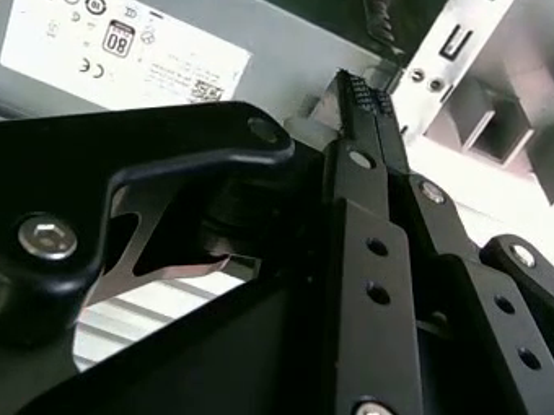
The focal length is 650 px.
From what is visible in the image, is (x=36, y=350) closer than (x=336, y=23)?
Yes

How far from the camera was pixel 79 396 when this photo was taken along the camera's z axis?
6.5 centimetres

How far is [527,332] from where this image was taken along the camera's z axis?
0.09 meters

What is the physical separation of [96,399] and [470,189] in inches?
15.50

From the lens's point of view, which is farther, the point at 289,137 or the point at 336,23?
the point at 336,23

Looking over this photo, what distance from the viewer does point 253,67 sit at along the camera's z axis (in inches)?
8.54

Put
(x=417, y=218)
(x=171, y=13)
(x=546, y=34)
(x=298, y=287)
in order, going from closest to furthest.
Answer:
(x=298, y=287) < (x=417, y=218) < (x=171, y=13) < (x=546, y=34)

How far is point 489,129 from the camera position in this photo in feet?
1.23

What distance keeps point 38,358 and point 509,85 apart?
1.164ft

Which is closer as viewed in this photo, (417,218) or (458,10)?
(417,218)

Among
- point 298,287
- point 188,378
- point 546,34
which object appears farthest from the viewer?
point 546,34

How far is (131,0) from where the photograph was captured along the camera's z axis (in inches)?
8.13

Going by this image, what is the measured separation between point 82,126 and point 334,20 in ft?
0.46

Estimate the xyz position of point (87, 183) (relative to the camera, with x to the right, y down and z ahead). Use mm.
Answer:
(-25, -3, 86)

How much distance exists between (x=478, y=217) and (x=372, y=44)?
0.845 ft

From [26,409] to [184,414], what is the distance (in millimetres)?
15

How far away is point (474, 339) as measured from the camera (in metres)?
0.09

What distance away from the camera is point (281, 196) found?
11.5 centimetres

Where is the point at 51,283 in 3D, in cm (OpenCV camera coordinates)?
(-2.4, 0.8, 7.1)

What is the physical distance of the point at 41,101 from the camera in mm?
231

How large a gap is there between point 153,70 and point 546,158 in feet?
0.90

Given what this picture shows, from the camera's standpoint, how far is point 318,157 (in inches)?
4.90

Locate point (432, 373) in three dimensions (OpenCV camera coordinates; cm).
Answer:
(2.1, 2.2, 8.6)
